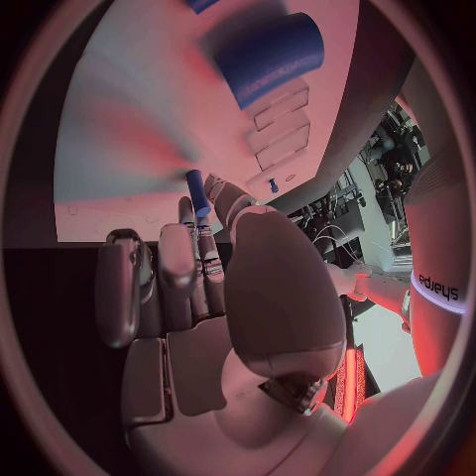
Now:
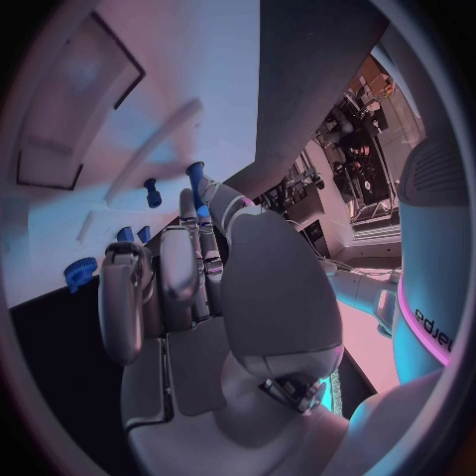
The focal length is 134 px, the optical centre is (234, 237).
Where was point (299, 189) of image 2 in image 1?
[341, 205]
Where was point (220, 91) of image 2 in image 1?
[312, 144]
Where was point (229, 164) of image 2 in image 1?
[301, 177]
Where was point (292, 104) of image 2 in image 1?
[340, 145]
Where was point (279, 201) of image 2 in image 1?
[323, 213]
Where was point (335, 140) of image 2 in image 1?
[377, 156]
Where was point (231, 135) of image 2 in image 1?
[308, 162]
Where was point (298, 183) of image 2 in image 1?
[341, 199]
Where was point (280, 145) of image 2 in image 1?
[330, 167]
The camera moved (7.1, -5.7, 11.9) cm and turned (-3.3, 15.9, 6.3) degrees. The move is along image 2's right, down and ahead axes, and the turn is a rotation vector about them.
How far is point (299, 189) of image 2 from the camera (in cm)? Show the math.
In image 1: (341, 205)
Lens distortion: too large to triangulate
Depth: about 139.3 cm
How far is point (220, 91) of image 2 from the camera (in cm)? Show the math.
In image 1: (312, 144)
Lens distortion: too large to triangulate
Depth: about 7.6 cm
